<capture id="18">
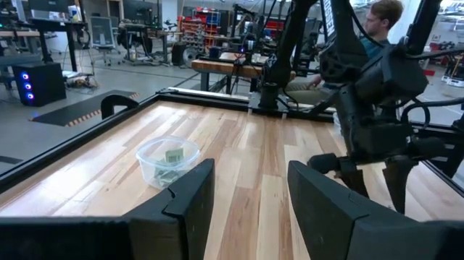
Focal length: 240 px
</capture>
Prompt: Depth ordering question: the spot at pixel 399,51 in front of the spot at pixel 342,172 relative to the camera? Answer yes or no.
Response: yes

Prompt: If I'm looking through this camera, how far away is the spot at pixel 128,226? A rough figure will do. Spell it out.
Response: four centimetres

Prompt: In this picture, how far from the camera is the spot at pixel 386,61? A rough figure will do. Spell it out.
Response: twenty-nine centimetres

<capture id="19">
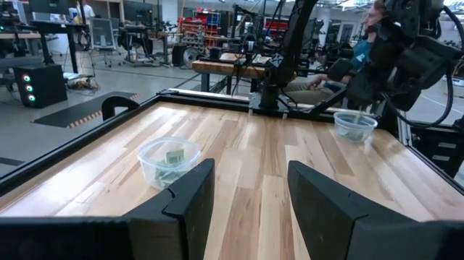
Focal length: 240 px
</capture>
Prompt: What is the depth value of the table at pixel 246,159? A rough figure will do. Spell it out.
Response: forty-eight centimetres

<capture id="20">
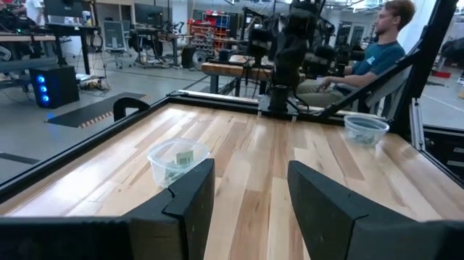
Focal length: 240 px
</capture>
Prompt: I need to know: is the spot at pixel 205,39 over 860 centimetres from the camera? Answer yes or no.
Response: no

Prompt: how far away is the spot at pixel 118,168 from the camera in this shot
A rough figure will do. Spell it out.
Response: forty-two centimetres

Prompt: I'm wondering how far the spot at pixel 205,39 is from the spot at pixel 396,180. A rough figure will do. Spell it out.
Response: four hundred seventeen centimetres

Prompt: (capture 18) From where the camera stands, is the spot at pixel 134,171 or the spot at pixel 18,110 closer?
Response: the spot at pixel 134,171

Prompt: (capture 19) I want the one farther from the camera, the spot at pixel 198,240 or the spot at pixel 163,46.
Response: the spot at pixel 163,46

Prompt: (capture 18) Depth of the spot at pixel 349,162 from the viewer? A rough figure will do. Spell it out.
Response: thirty-four centimetres

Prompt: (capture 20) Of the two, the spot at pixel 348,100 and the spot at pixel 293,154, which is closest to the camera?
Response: the spot at pixel 293,154

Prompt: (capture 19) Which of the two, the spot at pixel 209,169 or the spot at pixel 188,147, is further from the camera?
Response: the spot at pixel 188,147

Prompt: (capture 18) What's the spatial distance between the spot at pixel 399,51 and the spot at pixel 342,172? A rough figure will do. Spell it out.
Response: eighteen centimetres

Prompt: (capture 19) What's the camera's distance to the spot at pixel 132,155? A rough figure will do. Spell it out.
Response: forty-six centimetres

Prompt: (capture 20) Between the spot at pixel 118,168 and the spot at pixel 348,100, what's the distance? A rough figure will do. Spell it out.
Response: sixty-five centimetres

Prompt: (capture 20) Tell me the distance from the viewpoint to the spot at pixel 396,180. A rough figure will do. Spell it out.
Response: forty-six centimetres

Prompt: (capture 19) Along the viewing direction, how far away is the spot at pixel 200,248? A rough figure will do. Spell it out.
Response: eight centimetres

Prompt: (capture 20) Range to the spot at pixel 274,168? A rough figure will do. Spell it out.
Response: forty-six centimetres

